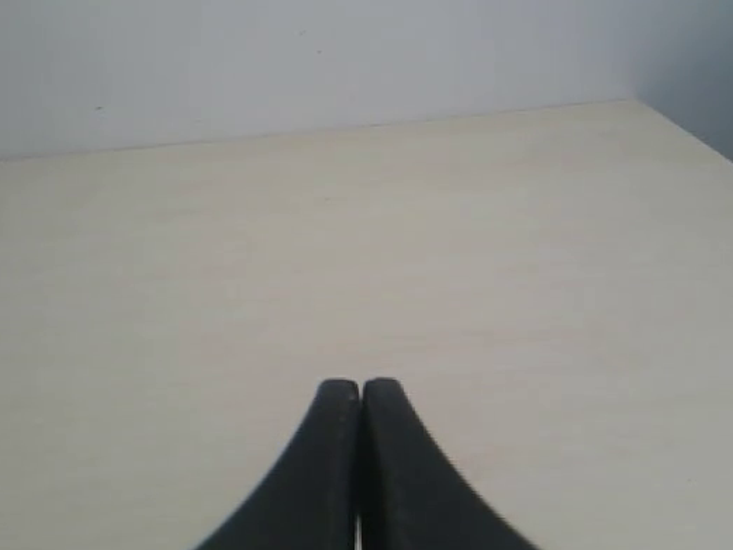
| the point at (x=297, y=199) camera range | 57.6 centimeters |
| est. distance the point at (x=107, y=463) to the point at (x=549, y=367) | 24.2 centimeters |
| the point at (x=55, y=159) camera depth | 65.0 centimeters |
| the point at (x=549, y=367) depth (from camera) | 40.3 centimeters |
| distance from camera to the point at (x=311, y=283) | 47.4 centimeters |
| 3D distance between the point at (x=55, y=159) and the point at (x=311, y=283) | 33.1 centimeters |
